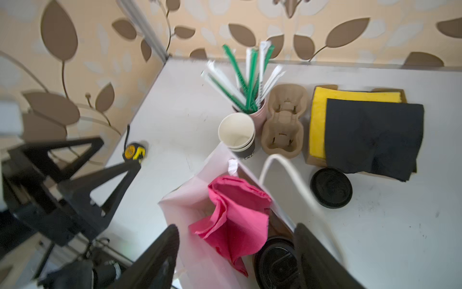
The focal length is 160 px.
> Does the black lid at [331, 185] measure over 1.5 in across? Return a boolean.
true
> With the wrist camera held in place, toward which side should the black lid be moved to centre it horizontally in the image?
left
